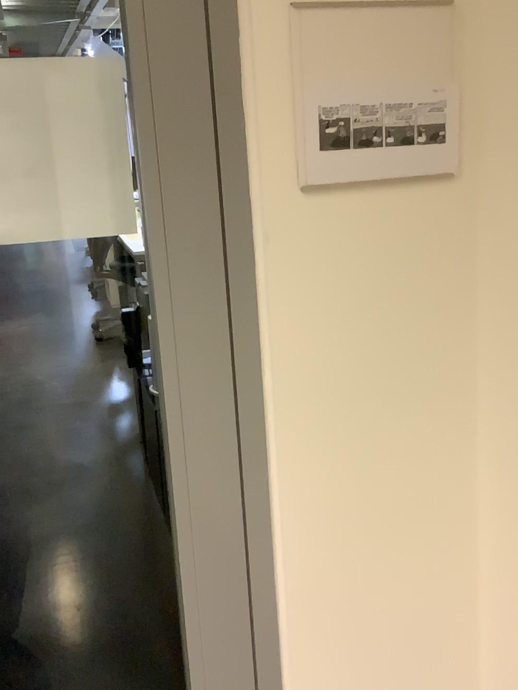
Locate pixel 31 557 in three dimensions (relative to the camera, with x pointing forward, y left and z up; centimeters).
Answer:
(316, 85, -79)

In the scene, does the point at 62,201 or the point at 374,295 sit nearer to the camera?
the point at 62,201

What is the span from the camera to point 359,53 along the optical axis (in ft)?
3.28

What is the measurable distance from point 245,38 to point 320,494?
596 mm

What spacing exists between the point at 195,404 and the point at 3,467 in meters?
1.45

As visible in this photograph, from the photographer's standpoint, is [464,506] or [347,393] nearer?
[347,393]

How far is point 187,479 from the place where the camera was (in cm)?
110

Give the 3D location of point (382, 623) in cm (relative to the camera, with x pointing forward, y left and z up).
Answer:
(121, -18, -40)

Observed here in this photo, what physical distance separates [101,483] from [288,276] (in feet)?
9.59

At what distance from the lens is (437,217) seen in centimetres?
108

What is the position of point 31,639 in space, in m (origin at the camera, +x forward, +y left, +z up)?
(2.71, 0.72, -0.93)

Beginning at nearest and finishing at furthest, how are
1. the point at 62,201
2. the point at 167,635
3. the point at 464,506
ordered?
the point at 62,201 < the point at 464,506 < the point at 167,635

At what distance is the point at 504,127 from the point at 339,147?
0.67ft

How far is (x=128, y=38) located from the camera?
3.10ft

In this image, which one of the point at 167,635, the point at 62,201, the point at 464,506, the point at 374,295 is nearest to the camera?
the point at 62,201

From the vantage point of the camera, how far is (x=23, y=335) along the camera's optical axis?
2343mm

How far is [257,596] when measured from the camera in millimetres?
1178

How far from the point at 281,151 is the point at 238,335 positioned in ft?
0.78

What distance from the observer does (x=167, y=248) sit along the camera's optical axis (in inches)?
40.1

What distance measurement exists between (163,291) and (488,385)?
1.52 feet

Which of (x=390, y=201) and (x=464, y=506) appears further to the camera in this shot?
(x=464, y=506)

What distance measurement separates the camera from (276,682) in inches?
47.4

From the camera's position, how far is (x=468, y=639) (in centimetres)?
126
